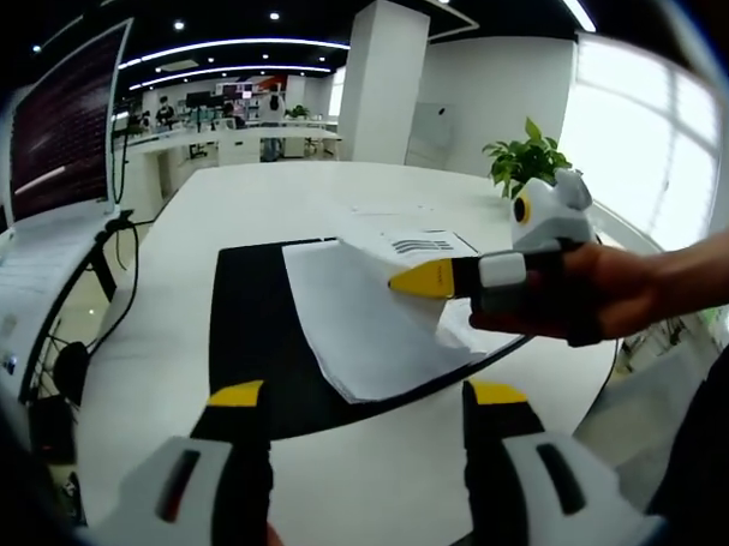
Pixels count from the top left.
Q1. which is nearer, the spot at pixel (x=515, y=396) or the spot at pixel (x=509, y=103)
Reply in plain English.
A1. Pretty sure it's the spot at pixel (x=515, y=396).

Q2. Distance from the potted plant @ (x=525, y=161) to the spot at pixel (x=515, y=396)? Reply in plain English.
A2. Somewhere around 0.969 m.

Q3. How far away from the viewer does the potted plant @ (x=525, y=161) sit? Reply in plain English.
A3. About 0.737 m from the camera.

